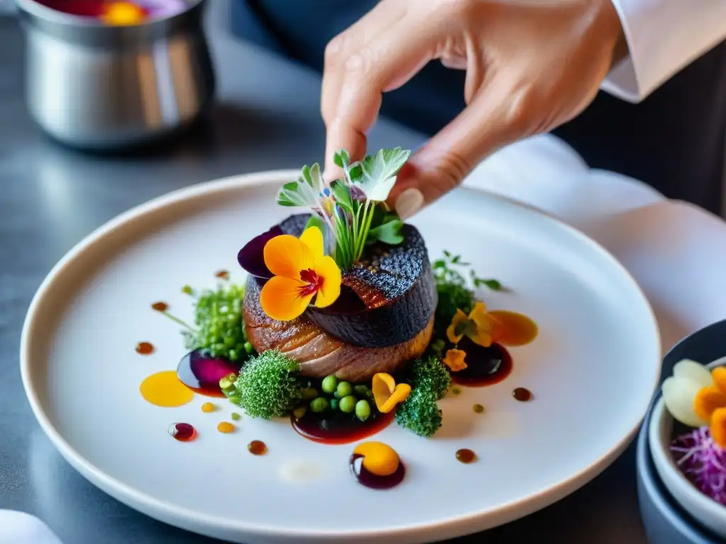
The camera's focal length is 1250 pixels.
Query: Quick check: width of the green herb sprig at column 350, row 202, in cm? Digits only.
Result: 5.7
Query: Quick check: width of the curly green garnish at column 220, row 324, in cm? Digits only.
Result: 3.0
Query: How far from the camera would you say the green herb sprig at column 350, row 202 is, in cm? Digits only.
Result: 50.5
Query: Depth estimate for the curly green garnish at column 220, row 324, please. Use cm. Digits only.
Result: 52.8
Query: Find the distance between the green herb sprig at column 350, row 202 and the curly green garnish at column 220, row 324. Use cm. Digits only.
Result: 7.8
